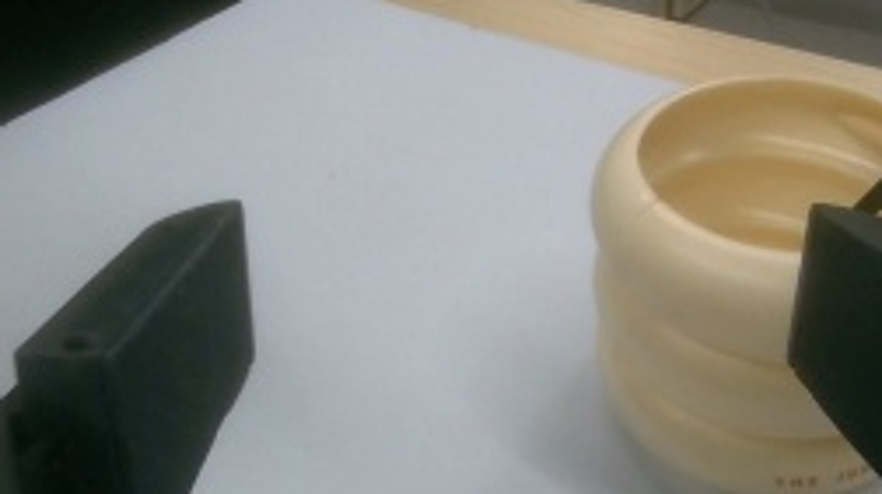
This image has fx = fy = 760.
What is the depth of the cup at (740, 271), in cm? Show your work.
Real span ≈ 12.5 cm
Edge pixels: (707, 483), (772, 78)
Span in pixels = √((772 - 707)² + (483 - 78)²) = 410 px
Depth = focal length · real span / span in pixels = 760 · 12.5 / 410 = 23.2 cm
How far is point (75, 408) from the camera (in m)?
0.064
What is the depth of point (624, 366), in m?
0.239
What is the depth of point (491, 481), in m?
0.252
